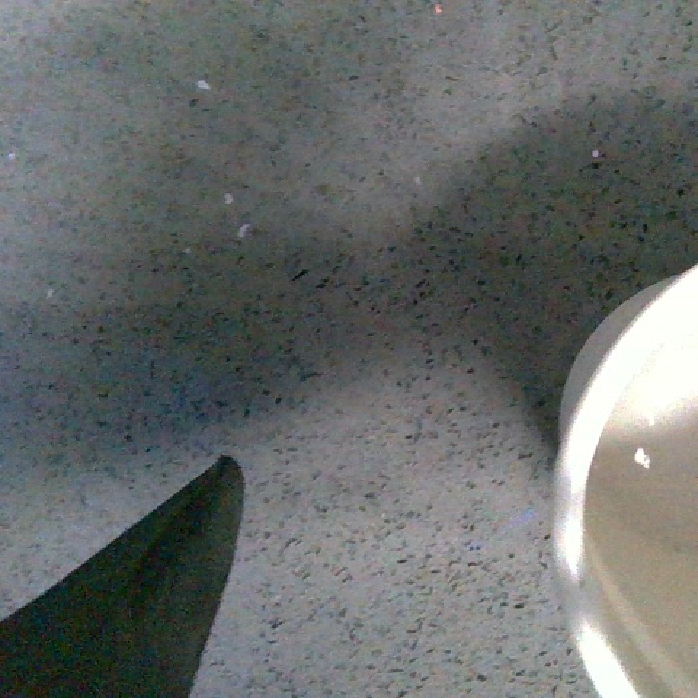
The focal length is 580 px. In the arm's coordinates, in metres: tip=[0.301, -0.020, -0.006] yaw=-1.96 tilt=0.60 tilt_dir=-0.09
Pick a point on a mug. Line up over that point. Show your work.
Mug: pixel (679, 480)
Going straight down, the gripper lands at: (489, 443)
Error right in the picture ≈ 0.053 m
Error up in the picture ≈ -0.008 m
Picture right, in the arm's axes = (cos(yaw), sin(yaw)) = (cos(-1.96), sin(-1.96)) = (-0.379, -0.925)
Picture up, in the arm's axes = (-sin(yaw), cos(yaw)) = (0.925, -0.379)
Move = error right * picture right + error up * picture up = 0.053 * (-0.379, -0.925) + (-0.008) * (0.925, -0.379) = (-0.027, -0.046) m
Goal = tip + move = (0.301, -0.020) + (-0.027, -0.046) = (0.274, -0.066) m
Length of the move = sqrt((-0.027)^2 + (-0.046)^2) = 0.053 m
Lined up already (within 0.02 m)? 0.053 >= 0.02, so no
